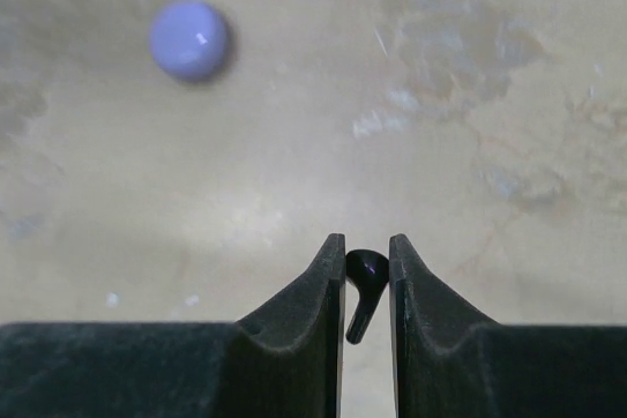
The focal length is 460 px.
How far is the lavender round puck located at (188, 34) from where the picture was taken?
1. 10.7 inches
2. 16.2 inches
1

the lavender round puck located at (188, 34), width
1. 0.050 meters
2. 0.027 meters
1

